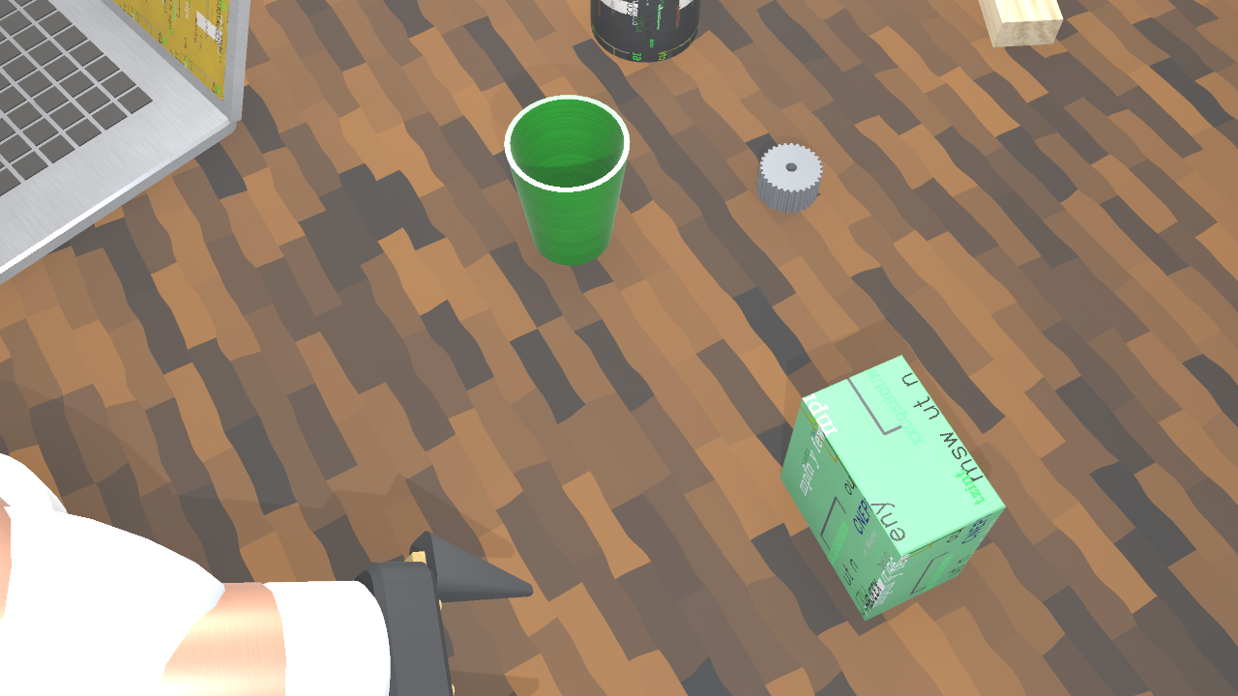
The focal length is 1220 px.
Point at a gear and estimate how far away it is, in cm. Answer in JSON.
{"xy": [789, 178], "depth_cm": 73.6}
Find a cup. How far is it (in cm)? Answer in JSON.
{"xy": [569, 159], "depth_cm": 72.1}
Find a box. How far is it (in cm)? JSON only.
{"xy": [887, 486], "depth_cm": 55.6}
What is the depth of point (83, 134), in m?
0.763
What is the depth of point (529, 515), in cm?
64.7
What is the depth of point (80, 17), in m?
0.816
